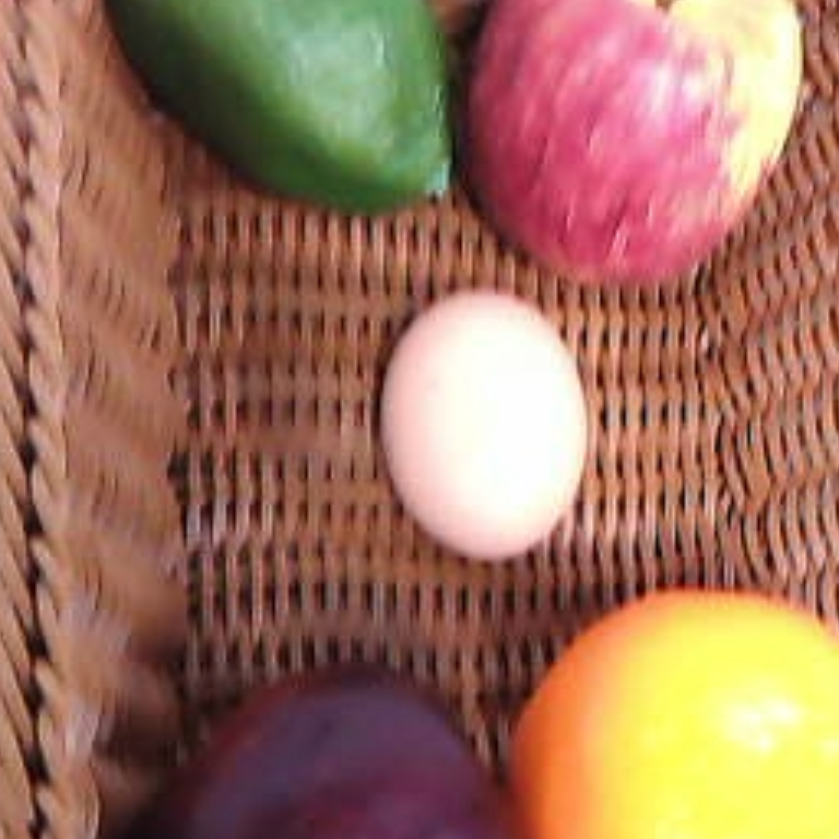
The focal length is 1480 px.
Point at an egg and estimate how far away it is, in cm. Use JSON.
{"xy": [480, 388], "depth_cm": 30.4}
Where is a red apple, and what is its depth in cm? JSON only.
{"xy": [640, 50], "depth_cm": 29.9}
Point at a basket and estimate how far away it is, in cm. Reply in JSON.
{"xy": [204, 542], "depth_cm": 31.5}
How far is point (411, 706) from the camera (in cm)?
26.0
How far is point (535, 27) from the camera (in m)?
0.305
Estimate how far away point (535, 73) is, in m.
0.306
